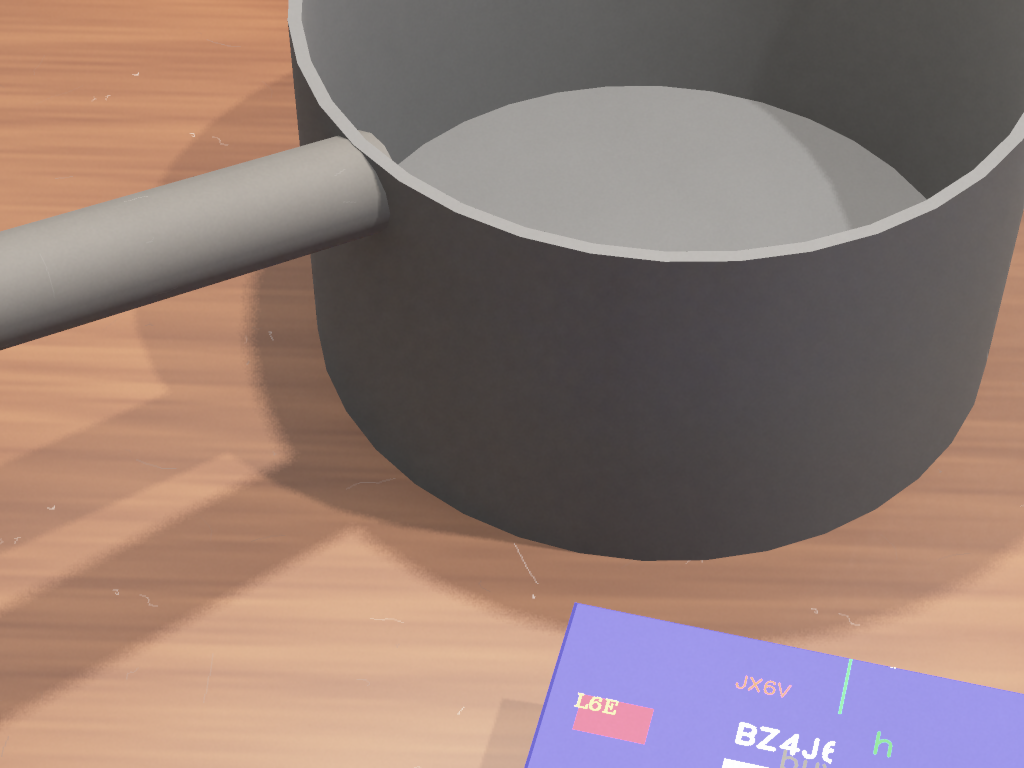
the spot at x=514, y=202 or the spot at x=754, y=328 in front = spot at x=754, y=328
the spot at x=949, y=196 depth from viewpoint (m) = 0.53
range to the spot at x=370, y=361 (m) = 0.59
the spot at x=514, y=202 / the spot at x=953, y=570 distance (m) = 0.15
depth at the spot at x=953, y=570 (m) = 0.59
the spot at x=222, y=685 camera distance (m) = 0.57
